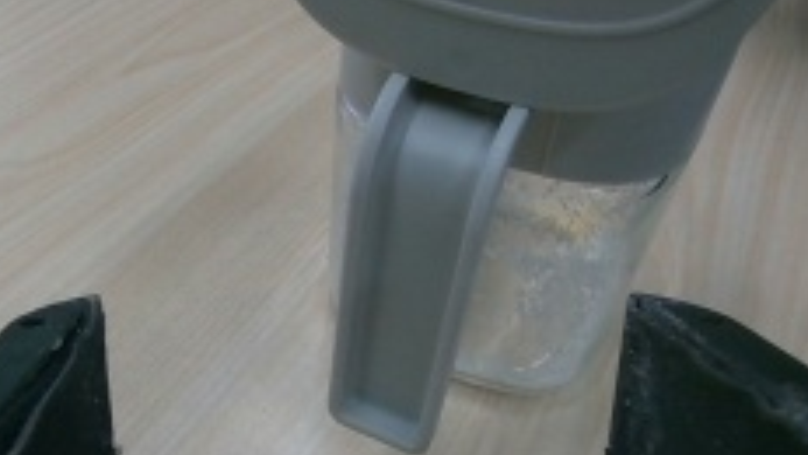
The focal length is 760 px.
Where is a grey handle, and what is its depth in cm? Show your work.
Position in the image: (435, 152)
Edge pixels: (348, 244), (469, 281)
Size in the image = sqrt((469 - 348)**2 + (281 - 244)**2) = 127 px
Real size ~ 2.1 cm
Depth = focal length * real size / size in the image = 760 * 2.1 / 127 = 12.6 cm
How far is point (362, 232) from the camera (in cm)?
12.5
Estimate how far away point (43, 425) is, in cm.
7.6
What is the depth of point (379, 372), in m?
0.145
